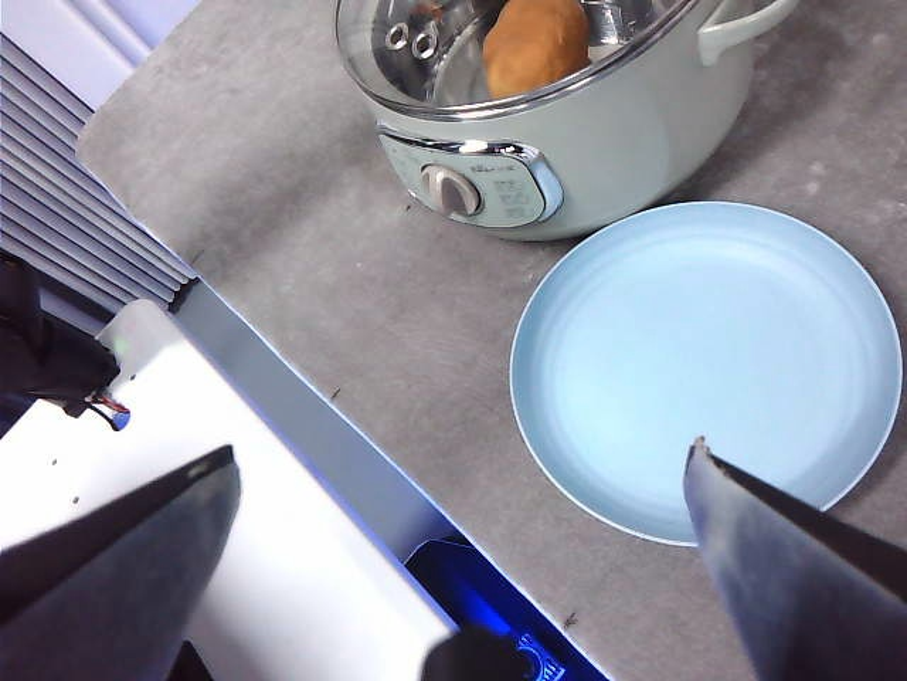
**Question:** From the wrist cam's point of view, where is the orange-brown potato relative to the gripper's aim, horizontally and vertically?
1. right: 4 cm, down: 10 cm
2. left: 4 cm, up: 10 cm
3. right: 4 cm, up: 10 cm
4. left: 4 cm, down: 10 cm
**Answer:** 3.

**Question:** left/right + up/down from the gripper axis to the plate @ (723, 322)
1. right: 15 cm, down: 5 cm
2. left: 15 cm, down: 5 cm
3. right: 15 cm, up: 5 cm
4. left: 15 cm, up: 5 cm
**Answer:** 1.

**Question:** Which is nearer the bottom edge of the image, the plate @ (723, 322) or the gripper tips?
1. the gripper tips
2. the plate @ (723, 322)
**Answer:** 1.

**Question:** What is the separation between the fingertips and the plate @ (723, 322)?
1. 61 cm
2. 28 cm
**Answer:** 2.

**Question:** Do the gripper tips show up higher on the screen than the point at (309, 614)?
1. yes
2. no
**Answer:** 1.

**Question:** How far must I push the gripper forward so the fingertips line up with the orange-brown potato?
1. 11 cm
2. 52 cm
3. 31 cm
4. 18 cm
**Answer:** 3.

